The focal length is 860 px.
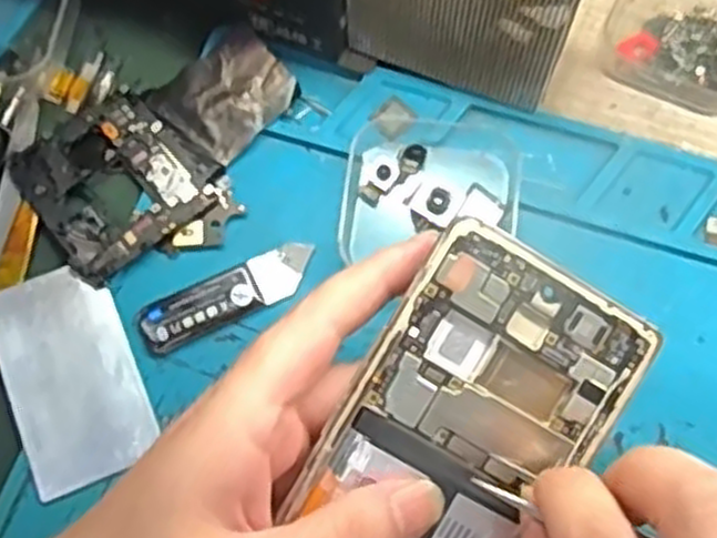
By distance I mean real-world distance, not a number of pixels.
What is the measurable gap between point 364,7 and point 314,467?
17.3cm

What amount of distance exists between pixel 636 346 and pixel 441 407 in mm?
62

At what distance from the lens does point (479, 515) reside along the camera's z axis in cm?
25.0

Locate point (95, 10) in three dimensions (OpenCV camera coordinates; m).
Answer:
(-0.110, -0.107, 0.365)

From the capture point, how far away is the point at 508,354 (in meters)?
0.253

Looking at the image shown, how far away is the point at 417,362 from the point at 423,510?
4.2cm

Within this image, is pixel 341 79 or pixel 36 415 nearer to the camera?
pixel 36 415

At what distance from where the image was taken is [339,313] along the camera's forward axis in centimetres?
24.5

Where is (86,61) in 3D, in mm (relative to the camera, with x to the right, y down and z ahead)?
(-111, -84, 358)

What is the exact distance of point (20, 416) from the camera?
304 mm

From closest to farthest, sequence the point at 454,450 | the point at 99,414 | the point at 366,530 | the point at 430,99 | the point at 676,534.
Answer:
the point at 676,534 → the point at 366,530 → the point at 454,450 → the point at 99,414 → the point at 430,99

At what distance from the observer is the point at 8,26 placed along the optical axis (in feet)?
1.203

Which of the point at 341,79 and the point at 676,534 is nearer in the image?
the point at 676,534

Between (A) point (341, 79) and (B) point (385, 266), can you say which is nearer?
(B) point (385, 266)

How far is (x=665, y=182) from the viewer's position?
12.86 inches

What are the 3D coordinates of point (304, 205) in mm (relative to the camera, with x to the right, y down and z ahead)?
(-21, -24, 330)

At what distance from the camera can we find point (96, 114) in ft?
1.137

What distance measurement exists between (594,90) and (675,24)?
0.038 meters

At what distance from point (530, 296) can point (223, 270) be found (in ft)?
0.401

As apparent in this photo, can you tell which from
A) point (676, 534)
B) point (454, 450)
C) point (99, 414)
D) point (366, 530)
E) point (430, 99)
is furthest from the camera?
point (430, 99)

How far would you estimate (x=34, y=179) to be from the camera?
33.6cm

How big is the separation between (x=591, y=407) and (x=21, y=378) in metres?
0.198

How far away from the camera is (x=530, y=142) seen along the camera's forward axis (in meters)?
0.334
